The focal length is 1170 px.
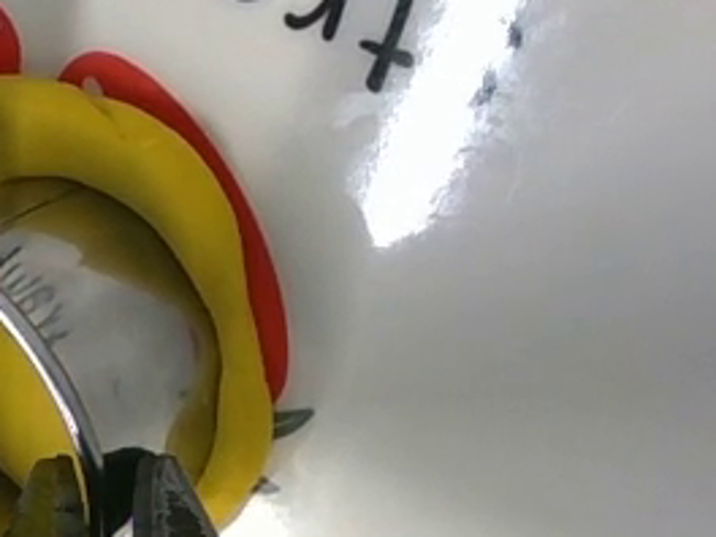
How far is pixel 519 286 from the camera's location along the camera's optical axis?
0.14m

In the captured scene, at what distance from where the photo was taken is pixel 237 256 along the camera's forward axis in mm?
152

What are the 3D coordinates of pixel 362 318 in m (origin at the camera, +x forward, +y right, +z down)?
(0.147, 0.000, 0.006)

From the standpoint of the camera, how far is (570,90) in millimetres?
126

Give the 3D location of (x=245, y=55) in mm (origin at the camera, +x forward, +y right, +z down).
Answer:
(142, -14, -25)

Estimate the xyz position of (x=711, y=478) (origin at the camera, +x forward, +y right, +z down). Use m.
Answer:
(0.134, 0.037, 0.023)

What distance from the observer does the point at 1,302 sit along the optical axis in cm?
13.2

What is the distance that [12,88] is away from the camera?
15.6 centimetres

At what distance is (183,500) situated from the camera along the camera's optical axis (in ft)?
0.39

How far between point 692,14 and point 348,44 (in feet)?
0.12

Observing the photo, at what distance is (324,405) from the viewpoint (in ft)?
0.51

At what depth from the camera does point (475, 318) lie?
0.460 ft

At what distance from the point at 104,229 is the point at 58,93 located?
0.064 feet

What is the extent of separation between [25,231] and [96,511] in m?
0.04

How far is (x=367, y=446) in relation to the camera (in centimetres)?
15.3
